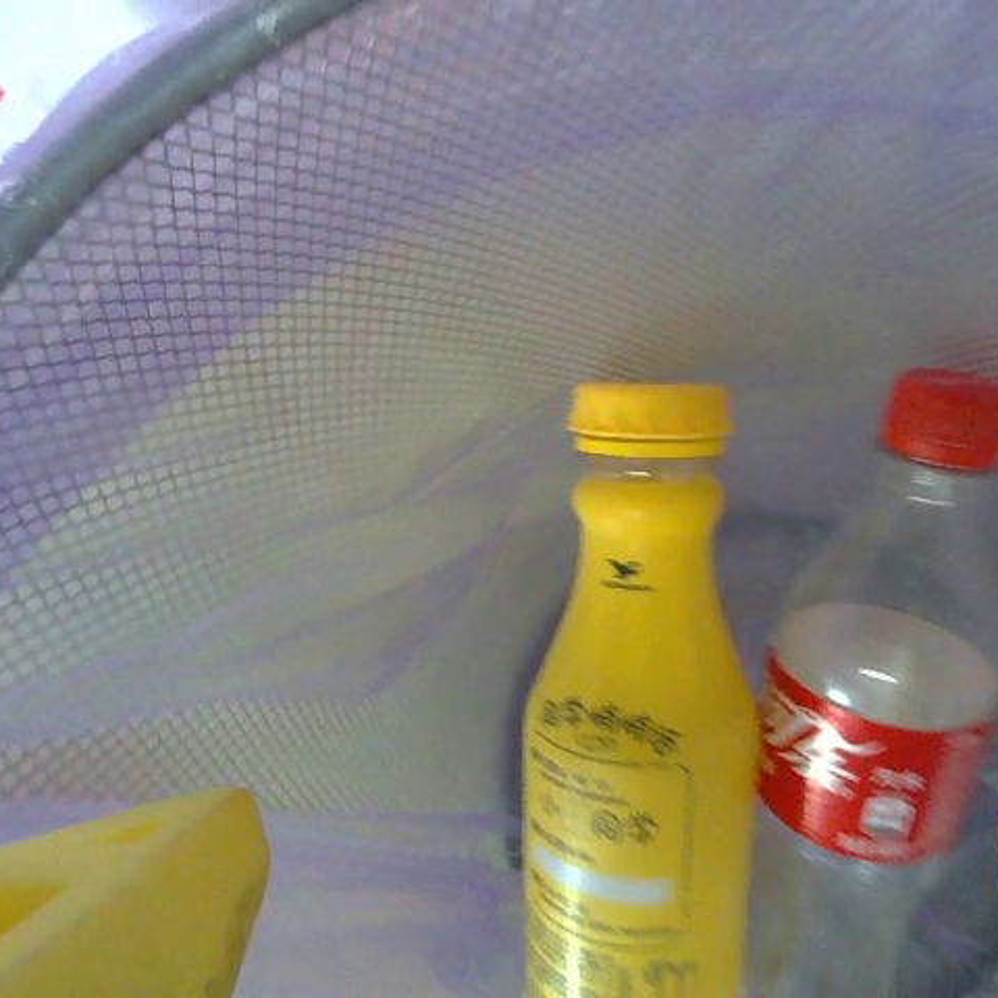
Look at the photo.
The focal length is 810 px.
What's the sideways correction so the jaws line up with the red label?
0.064 m to the right

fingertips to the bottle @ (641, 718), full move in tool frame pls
0.004 m to the right; 0.065 m down; 0.096 m forward

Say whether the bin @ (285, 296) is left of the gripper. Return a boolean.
True

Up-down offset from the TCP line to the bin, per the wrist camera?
0.046 m up

